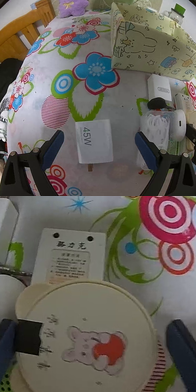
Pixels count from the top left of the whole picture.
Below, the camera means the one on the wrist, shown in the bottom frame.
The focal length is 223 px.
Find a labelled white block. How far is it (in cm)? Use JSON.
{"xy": [72, 254], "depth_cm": 14.1}
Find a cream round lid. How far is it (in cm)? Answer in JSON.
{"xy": [89, 348], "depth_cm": 10.5}
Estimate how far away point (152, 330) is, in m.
0.110
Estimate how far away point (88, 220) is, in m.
0.171
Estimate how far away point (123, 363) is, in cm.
10.3
